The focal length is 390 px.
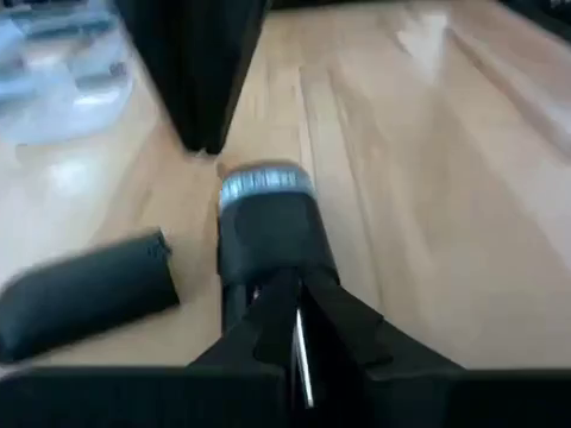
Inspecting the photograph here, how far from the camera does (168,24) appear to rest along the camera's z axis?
9.4cm

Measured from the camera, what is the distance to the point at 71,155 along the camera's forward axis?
23.9cm

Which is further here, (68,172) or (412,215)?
(68,172)

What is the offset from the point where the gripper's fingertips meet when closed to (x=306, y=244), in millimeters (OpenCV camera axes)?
(3, -10, 24)

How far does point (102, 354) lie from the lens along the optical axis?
0.13 metres

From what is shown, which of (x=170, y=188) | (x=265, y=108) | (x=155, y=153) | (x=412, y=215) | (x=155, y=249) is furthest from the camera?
(x=265, y=108)

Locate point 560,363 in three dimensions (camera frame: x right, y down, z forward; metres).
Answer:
(0.085, 0.046, 0.123)

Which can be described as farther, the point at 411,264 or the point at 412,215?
the point at 412,215

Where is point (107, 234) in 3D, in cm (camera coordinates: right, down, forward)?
(-8.5, 1.0, 18.0)

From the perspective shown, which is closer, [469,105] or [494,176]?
[494,176]

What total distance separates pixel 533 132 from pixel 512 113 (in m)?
0.02

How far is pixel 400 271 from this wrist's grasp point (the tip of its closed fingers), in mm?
61

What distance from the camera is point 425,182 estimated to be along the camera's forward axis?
19.7cm

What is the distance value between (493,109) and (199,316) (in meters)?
0.22

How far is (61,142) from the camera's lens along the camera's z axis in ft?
0.82

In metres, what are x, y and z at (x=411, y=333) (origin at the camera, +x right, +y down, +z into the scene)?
(0.042, 0.041, 0.133)

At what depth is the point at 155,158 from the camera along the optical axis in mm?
228

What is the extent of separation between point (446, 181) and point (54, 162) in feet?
0.75

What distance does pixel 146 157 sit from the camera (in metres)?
0.23

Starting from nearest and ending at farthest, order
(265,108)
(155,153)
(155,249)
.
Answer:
1. (155,249)
2. (155,153)
3. (265,108)

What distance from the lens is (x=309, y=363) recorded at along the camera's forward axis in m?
0.09

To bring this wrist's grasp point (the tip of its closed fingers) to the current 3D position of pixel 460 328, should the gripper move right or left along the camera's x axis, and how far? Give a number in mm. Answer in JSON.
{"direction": "right", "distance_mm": 56}

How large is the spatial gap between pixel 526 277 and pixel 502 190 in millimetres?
54

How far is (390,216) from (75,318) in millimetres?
137

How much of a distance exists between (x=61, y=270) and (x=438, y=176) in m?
0.18

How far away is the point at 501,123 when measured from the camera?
235mm

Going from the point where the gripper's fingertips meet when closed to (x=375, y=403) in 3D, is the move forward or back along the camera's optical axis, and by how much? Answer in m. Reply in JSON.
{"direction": "back", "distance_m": 0.056}
